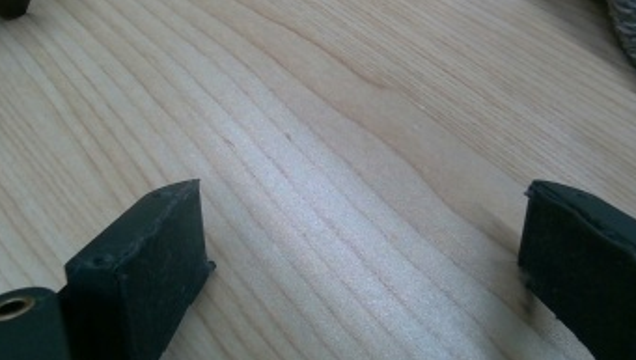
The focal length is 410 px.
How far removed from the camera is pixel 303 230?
0.106 metres

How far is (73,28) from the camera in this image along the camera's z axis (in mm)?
145

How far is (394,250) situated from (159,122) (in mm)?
79

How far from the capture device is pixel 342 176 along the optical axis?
0.371ft

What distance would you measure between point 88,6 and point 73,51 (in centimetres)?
2.3

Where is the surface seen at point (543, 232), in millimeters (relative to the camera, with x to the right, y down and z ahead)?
(45, 11, 80)

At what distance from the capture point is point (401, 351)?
9.1cm

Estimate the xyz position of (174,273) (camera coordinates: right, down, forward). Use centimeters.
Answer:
(-2.6, 1.7, 7.5)

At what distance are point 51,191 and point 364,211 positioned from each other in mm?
86

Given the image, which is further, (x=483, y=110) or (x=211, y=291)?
(x=483, y=110)

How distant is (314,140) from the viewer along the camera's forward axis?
4.69 inches

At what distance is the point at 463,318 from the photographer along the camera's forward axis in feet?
0.308

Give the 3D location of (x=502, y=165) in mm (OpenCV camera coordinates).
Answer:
(53, -4, 113)

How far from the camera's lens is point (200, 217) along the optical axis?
87 millimetres

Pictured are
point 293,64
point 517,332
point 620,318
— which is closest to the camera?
point 620,318

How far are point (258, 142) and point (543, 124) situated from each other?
0.281 feet

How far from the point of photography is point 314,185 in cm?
11.2

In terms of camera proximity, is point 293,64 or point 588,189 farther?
point 293,64

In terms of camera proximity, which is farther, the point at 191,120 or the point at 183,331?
the point at 191,120

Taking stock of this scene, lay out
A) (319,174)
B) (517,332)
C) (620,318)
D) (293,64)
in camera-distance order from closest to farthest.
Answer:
1. (620,318)
2. (517,332)
3. (319,174)
4. (293,64)

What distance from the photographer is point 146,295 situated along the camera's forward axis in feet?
0.215

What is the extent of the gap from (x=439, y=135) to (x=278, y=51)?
0.060 metres

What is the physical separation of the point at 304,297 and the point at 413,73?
79mm
